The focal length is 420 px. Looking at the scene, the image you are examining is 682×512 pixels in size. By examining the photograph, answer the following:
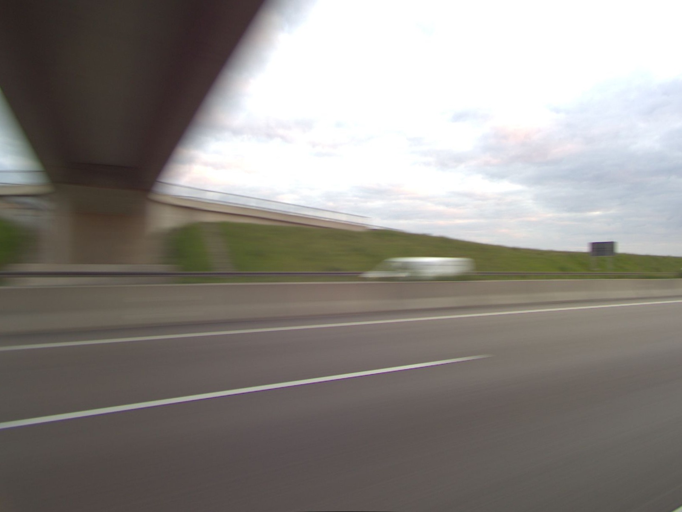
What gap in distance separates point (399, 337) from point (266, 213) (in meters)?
33.6

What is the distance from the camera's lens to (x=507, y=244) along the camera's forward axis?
177 ft

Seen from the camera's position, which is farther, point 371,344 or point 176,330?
point 176,330

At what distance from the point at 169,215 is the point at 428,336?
1240 inches

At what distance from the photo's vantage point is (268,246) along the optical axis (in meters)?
35.8

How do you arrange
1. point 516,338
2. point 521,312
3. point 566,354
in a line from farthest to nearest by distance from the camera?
point 521,312 → point 516,338 → point 566,354

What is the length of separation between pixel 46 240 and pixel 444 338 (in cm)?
3018

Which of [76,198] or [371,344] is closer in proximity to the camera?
[371,344]

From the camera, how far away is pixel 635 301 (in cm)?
1660

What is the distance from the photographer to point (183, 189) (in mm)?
36096

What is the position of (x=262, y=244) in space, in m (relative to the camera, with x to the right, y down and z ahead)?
(-6.63, -0.93, 35.84)

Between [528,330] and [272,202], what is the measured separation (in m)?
34.0

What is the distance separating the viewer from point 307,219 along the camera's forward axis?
139 feet

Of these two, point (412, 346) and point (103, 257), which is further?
point (103, 257)

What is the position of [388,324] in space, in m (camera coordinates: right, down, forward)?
(1.12, 1.53, 9.71)

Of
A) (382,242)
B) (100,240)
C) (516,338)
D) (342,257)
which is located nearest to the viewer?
(516,338)

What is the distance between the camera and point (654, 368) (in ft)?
19.7

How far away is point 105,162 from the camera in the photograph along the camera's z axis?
2175 centimetres

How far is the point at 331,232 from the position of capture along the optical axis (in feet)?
136

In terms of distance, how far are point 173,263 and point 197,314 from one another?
22.8m

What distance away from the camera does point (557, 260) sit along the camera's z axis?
176 feet

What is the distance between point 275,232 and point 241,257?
19.2ft

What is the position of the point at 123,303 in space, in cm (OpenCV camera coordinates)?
(-438, 91, 855)
